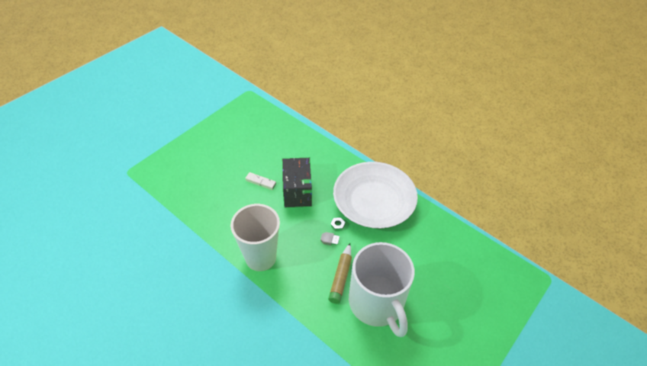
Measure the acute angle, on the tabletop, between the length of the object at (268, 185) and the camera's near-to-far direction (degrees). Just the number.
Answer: 68
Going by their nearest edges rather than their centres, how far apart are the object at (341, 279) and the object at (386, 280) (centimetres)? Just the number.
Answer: 0.9
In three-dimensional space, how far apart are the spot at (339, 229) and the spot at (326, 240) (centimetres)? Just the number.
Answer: 3.1
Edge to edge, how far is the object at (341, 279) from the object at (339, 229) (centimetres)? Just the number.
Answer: 3.1
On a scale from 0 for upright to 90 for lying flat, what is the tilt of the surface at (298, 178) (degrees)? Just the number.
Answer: 90
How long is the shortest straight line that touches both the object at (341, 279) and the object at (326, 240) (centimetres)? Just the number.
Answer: 1.6
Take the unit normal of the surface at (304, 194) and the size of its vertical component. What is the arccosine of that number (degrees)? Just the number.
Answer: 90
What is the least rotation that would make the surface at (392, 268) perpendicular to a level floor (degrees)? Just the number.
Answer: 0
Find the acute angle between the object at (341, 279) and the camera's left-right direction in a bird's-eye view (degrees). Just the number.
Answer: 75
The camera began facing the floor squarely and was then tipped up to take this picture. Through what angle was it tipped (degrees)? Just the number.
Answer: 39
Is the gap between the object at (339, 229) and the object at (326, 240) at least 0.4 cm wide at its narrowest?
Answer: Yes.
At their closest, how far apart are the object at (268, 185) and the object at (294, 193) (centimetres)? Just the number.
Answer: 1.3
